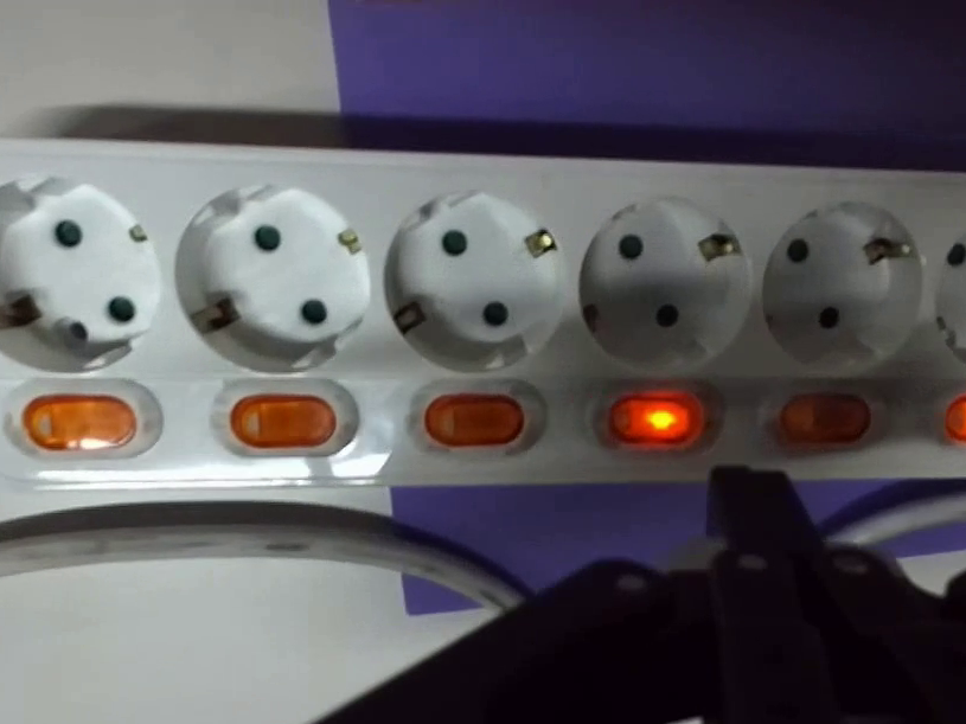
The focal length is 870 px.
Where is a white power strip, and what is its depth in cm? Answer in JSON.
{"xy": [147, 282], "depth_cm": 19.5}
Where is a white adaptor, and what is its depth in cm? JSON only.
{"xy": [57, 270], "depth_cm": 19.3}
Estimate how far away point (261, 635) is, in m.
0.242
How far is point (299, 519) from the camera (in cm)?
23.1
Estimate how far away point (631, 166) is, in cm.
18.8
